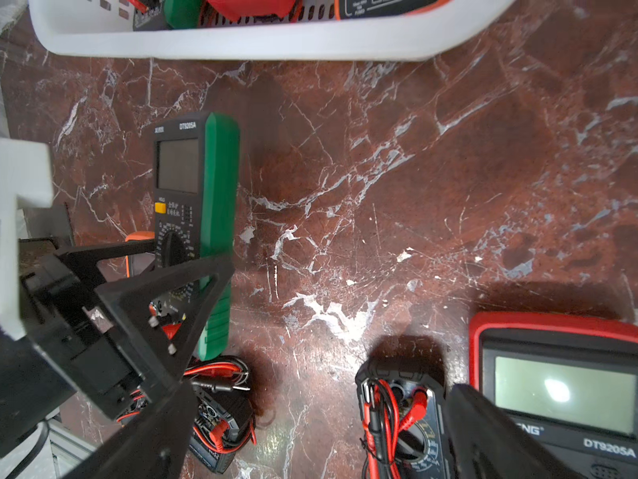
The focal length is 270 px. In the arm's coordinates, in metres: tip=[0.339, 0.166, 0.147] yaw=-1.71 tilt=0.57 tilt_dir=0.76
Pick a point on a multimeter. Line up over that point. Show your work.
Multimeter: pixel (570, 373)
Going straight down, the gripper lands at: (396, 287)
Gap right in the picture ≈ 0.102 m
Gap up in the picture ≈ -0.024 m
Picture right, in the arm's axes = (cos(yaw), sin(yaw)) = (cos(-1.71), sin(-1.71)) = (-0.139, -0.990)
Picture up, in the arm's axes = (-sin(yaw), cos(yaw)) = (0.990, -0.139)
Move = gap right × picture right + gap up × picture up = 0.102 × (-0.139, -0.990) + (-0.024) × (0.990, -0.139) = (-0.038, -0.098) m
New position = tip + move = (0.339, 0.166) + (-0.038, -0.098) = (0.301, 0.068) m
Distance to move = √((-0.038)² + (-0.098)²) = 0.105 m
Already lined up (within 0.02 m)? 0.105 ≥ 0.02, so no
